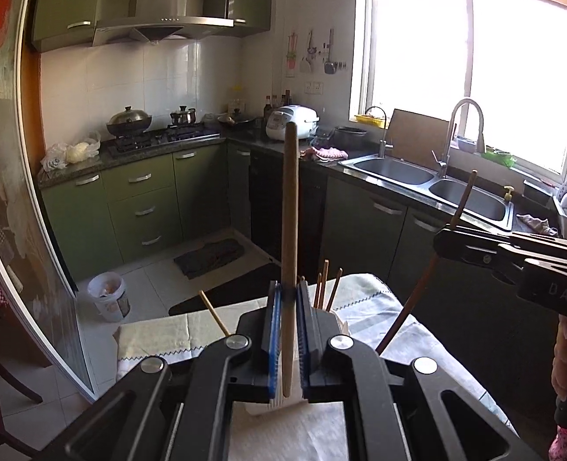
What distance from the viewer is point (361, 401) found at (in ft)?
0.182

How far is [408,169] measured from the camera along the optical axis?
123.1cm

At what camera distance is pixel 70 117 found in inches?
52.34

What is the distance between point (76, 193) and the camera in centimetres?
118.3

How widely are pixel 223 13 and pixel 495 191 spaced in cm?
203.2

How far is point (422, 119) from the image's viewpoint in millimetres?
1234

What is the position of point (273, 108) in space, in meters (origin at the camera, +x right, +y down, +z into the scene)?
(-0.079, -0.926, 1.913)

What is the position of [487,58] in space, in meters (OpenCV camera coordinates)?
(1.073, -0.895, 0.886)

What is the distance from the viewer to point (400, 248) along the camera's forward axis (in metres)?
0.997

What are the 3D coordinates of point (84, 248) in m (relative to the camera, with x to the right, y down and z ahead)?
(-1.231, 0.117, 1.336)

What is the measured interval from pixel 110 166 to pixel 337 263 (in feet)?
4.437

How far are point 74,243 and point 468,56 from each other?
2.491 metres

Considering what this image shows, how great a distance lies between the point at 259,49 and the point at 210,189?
1.254 meters

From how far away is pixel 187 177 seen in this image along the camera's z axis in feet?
5.407

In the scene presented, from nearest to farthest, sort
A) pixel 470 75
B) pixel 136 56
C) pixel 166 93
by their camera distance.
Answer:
pixel 470 75
pixel 136 56
pixel 166 93

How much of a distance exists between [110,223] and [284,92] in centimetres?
155.0

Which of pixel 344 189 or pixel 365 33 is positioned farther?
pixel 365 33

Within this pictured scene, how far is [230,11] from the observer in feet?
4.643

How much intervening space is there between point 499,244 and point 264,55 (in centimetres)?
226.8

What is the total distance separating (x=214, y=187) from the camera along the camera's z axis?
71.82 inches

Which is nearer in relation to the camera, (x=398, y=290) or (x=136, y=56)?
(x=398, y=290)

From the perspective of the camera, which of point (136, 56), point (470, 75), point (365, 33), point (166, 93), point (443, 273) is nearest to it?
point (443, 273)

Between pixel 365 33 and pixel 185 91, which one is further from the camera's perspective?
pixel 185 91
